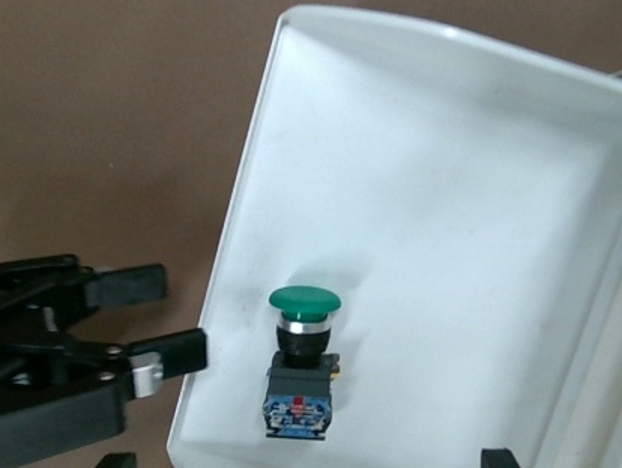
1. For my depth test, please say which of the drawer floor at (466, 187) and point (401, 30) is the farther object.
The drawer floor at (466, 187)
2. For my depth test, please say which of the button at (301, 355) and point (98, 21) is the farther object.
Point (98, 21)
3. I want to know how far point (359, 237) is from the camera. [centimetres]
33.0 cm
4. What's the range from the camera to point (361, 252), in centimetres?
33.1 cm
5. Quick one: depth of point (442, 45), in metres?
0.269 m
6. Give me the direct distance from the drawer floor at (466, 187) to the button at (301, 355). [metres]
0.131 m
